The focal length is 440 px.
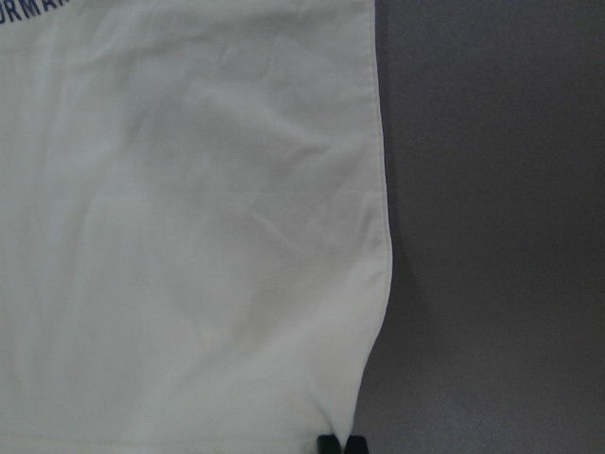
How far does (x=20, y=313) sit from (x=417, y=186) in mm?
208

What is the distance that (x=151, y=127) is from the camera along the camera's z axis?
20.5 cm

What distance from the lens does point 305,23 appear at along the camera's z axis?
192 mm

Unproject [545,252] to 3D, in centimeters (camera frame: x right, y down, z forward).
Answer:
(10.6, 1.2, 19.2)

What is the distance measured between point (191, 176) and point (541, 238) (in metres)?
0.16

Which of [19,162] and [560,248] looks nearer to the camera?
[560,248]

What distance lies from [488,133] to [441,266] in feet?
0.20

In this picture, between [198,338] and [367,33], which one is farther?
[198,338]

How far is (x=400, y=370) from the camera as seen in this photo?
206 millimetres

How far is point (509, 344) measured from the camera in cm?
19.9

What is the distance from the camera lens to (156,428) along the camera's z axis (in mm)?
221

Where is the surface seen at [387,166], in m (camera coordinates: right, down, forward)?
(0.037, -0.026, 0.197)

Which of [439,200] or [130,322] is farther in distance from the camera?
[130,322]

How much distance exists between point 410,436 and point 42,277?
7.79 inches

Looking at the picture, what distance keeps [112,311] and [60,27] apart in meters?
0.14

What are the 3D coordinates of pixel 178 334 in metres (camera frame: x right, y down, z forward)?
(-0.062, 0.053, 0.215)

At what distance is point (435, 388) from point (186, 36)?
0.653 ft

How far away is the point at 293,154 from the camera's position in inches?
7.84

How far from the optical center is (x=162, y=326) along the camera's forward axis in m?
0.22

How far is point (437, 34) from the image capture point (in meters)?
0.19

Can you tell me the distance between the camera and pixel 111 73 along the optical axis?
0.20 m
